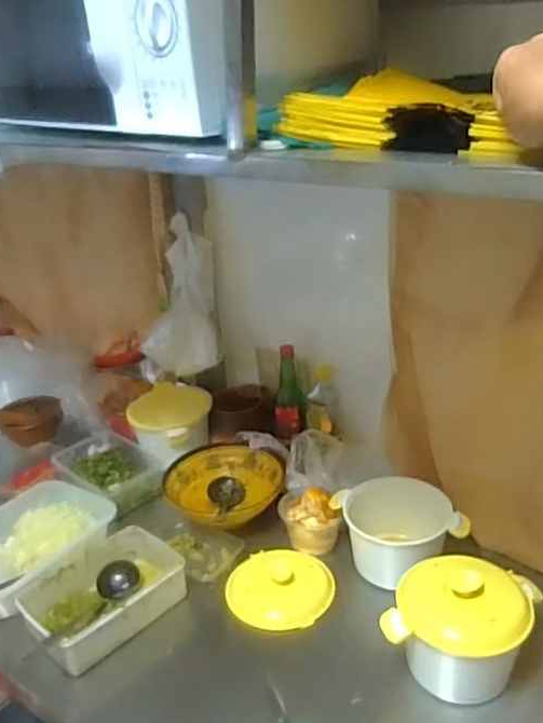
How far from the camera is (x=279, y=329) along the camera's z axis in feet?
4.995

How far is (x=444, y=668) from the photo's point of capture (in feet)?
2.966

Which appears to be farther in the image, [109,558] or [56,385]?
[56,385]

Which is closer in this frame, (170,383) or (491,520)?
(491,520)

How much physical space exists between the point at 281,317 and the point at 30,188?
69.8 centimetres

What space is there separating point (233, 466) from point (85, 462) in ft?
1.116

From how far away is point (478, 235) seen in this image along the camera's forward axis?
1054 mm

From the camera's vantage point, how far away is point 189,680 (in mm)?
969

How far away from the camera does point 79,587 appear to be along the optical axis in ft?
3.621

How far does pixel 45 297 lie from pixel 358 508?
48.02 inches

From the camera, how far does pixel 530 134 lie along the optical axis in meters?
0.433

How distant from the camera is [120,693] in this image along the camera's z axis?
38.09 inches

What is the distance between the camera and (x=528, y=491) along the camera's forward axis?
1.125 metres

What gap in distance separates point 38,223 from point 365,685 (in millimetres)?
1351

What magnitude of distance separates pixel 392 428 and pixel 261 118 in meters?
0.768

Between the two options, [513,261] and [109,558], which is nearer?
[513,261]

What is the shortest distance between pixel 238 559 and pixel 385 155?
81.8 cm

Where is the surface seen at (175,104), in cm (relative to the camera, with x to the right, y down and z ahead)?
(-9.7, -25.9, 68.5)

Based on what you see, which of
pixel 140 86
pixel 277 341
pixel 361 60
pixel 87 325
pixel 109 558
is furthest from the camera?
pixel 87 325

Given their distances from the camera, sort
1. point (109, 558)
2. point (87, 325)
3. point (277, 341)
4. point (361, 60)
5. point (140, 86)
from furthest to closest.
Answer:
point (87, 325) → point (277, 341) → point (109, 558) → point (361, 60) → point (140, 86)

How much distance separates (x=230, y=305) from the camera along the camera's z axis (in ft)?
5.121

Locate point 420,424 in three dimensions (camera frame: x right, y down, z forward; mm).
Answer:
(282, 122, 1234)

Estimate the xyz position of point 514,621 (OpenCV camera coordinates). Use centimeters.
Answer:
(31.8, 34.1, 83.9)
